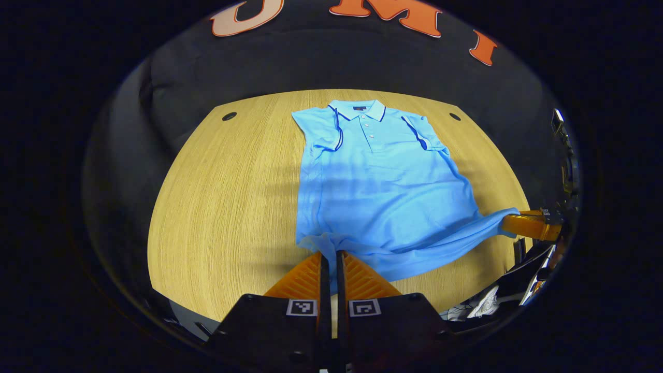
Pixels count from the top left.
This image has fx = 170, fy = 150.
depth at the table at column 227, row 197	26.3cm.
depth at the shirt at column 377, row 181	28.4cm.
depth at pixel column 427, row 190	27.0cm.
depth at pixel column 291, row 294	7.9cm.
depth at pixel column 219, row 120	43.1cm.
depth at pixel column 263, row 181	28.5cm.
